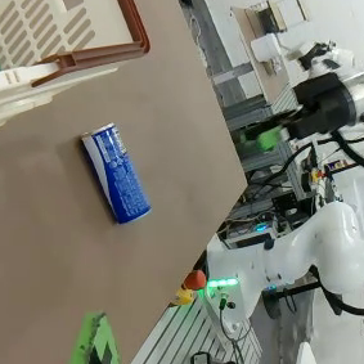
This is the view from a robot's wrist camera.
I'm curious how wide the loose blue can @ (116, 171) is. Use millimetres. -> 53 millimeters
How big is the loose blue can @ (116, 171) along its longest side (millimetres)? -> 132 millimeters
